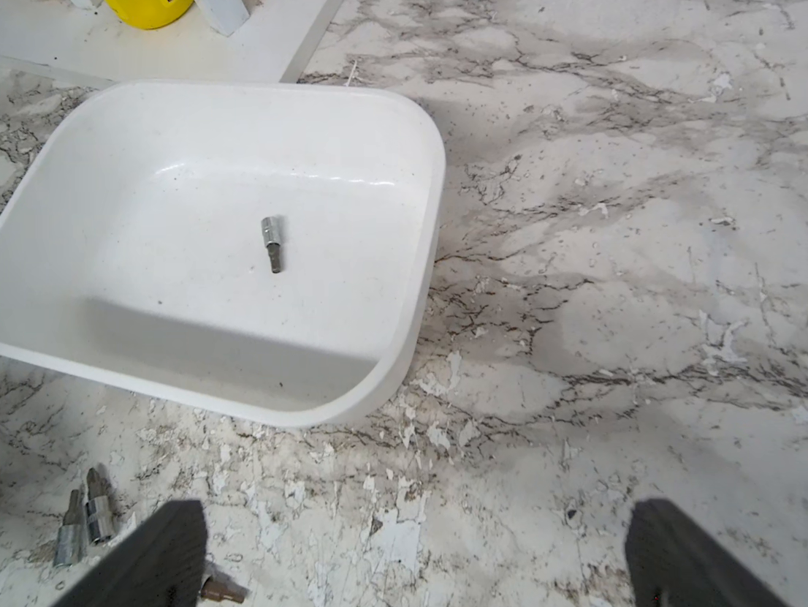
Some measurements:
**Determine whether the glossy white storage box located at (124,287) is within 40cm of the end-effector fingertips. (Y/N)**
Y

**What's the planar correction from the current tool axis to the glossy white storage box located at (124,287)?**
18.1cm left, 7.2cm down

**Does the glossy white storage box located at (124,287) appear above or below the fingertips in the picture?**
above

